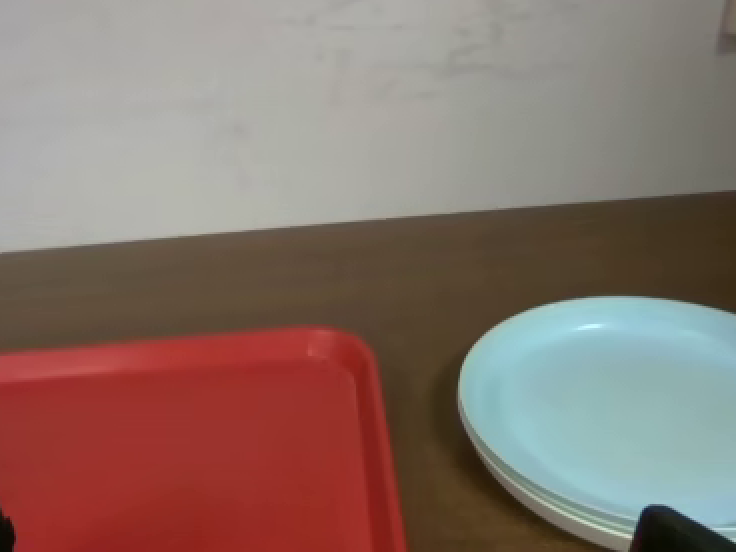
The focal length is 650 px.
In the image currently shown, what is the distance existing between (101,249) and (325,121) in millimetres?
248

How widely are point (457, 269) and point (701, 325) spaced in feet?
0.613

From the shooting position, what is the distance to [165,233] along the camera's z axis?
62.2 cm

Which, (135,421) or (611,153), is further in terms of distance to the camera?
(611,153)

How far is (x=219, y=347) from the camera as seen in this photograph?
42.3 centimetres

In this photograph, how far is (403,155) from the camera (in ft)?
1.979

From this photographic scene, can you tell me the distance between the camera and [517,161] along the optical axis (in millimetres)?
615

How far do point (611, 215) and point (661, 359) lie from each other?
0.245m

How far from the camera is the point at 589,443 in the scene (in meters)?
0.334

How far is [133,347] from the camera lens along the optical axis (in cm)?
42.3

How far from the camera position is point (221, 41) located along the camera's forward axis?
0.544 m

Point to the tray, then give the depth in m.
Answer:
[83,481], 0.330 m

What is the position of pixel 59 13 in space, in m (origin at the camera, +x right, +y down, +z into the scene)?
(-0.257, -0.218, 0.523)

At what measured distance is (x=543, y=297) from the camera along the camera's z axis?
48.3cm

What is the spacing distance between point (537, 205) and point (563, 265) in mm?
124

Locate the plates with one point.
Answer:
(673, 411)

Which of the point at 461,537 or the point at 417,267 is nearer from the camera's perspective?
the point at 461,537

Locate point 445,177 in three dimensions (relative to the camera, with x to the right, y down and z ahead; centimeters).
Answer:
(7.0, -9.2, 61.7)

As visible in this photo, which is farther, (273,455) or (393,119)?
(393,119)
